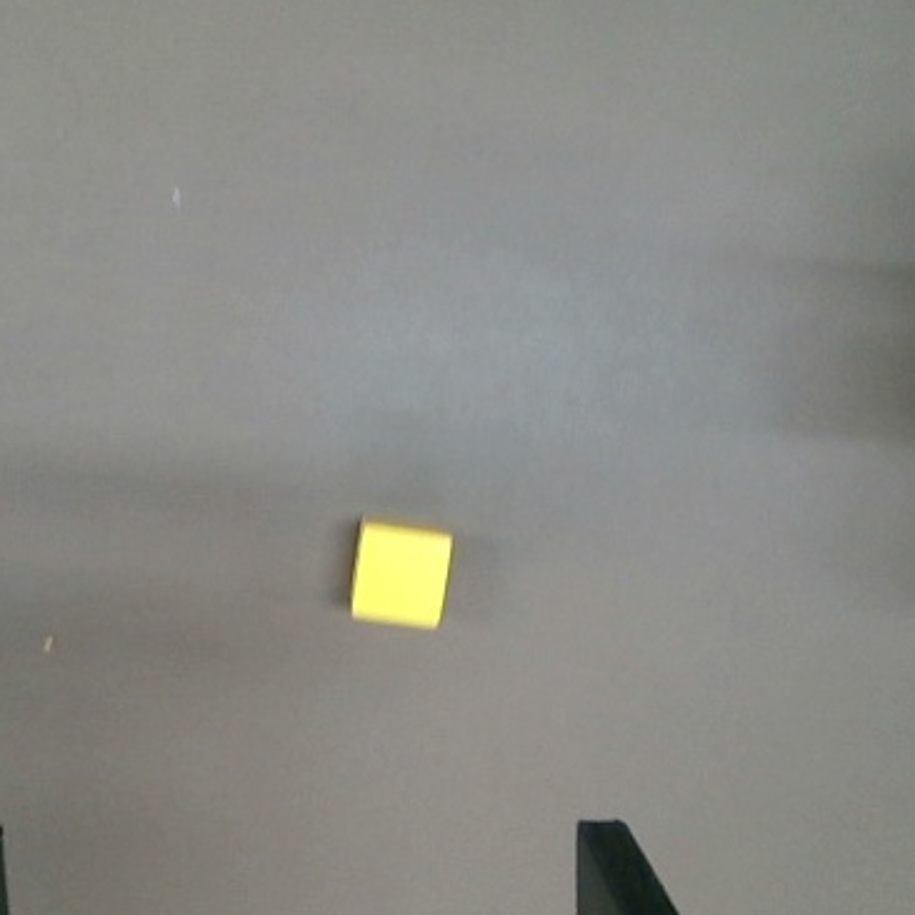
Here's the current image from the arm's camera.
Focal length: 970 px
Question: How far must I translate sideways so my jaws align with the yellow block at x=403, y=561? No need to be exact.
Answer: 4 cm right, approximately.

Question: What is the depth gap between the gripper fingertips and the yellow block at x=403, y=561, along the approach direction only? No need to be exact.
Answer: The yellow block at x=403, y=561 is 37 cm ahead.

